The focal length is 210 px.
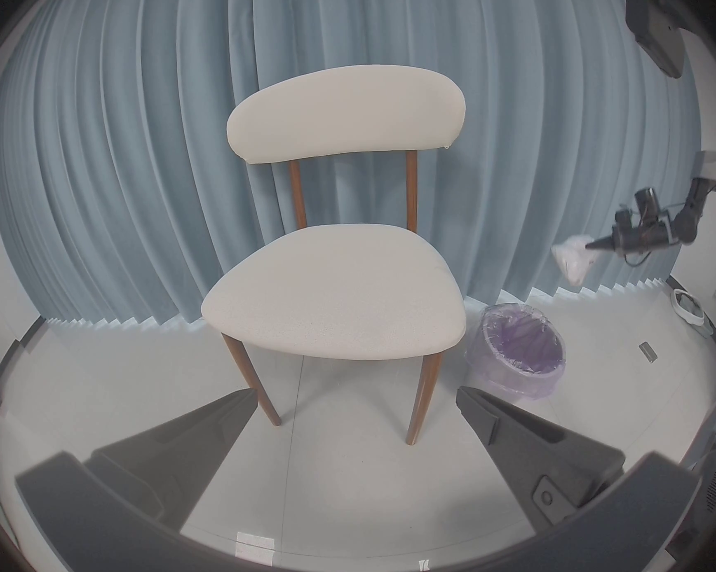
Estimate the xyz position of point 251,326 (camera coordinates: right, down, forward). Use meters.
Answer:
(-0.138, 0.053, 0.256)

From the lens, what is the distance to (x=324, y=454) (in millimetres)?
465

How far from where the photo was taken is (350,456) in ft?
1.506

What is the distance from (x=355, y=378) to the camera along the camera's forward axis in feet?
2.129

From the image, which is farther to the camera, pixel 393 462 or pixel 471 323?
pixel 471 323

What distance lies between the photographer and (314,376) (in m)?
0.659

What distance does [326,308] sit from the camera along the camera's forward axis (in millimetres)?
273

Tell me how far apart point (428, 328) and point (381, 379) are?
47.4 cm

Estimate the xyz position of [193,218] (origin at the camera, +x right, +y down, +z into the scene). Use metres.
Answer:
(-0.546, -0.226, 0.575)

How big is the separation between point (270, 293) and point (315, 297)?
73 millimetres

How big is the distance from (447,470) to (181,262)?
43.89 inches

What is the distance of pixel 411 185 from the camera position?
1.608 ft

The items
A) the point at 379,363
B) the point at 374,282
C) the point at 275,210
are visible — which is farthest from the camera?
the point at 379,363

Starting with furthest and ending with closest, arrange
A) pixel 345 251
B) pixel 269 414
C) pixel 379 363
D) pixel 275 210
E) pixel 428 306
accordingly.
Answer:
pixel 379 363, pixel 275 210, pixel 269 414, pixel 345 251, pixel 428 306

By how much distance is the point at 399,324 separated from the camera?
245 mm

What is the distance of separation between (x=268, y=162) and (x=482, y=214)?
0.611 m

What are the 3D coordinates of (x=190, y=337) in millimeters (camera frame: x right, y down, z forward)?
(-749, 229, 782)

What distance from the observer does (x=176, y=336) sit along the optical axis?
30.68 inches

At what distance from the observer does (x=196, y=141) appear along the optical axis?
0.422 meters

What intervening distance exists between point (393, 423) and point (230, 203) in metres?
0.807

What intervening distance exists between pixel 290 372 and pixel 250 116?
72.5 cm

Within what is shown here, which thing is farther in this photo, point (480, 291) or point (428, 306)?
point (480, 291)
